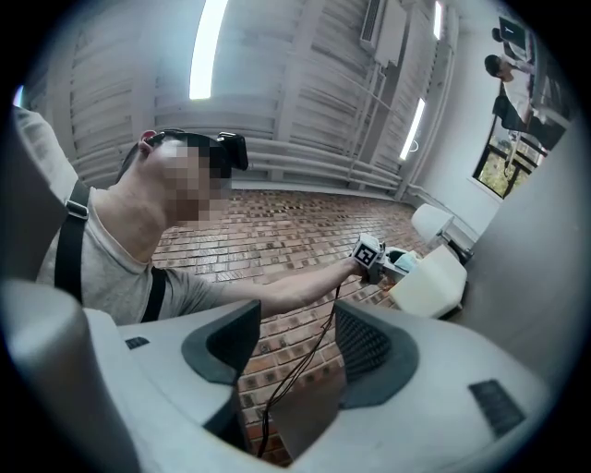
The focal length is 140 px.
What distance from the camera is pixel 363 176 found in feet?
7.04

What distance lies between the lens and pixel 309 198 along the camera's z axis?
1.54 meters

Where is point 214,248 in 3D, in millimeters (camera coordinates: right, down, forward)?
(-465, 76, 720)

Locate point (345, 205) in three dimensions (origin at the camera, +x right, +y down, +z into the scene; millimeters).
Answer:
(597, -356, 1638)

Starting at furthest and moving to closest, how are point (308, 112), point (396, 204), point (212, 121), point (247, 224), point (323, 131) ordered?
1. point (396, 204)
2. point (323, 131)
3. point (308, 112)
4. point (212, 121)
5. point (247, 224)

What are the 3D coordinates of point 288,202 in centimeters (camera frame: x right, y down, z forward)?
(-8.2, -31.1, 133.7)

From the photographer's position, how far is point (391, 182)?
2401 mm

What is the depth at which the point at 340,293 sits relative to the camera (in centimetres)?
67.6

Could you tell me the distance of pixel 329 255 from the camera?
34.86 inches

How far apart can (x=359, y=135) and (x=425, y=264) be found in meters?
2.54

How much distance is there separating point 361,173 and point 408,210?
1476mm

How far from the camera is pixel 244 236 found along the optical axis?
0.85 m

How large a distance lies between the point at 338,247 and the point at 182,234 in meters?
1.04

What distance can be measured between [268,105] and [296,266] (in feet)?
6.05

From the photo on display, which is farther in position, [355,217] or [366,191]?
[366,191]

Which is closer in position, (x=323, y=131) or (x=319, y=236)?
(x=319, y=236)

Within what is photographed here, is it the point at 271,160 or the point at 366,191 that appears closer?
the point at 271,160

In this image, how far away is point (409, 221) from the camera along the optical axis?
6.177ft

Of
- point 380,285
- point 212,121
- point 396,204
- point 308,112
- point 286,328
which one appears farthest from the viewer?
point 396,204

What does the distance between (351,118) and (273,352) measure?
272.8 cm

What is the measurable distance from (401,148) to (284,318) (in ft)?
12.27

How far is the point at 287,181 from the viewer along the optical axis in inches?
78.95

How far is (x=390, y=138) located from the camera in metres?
2.12
